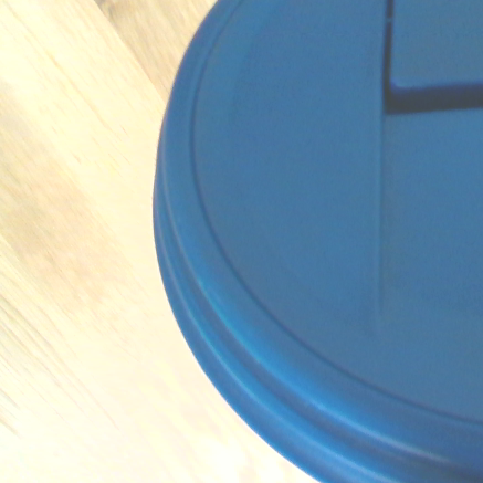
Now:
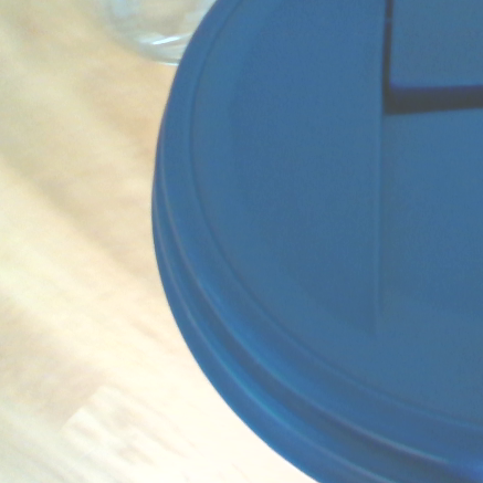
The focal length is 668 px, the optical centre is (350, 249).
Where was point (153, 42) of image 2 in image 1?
out of view
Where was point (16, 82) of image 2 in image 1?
out of view
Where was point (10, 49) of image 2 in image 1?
out of view
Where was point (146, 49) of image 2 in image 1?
out of view
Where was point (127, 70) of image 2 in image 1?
out of view
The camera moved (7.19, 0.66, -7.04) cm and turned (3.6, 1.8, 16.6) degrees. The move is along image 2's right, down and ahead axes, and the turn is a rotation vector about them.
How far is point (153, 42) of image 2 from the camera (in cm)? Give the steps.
In image 1: out of view, so can't triangulate
Depth ≈ 41.3 cm
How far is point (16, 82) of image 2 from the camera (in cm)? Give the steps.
In image 1: out of view, so can't triangulate
Depth ≈ 41.1 cm
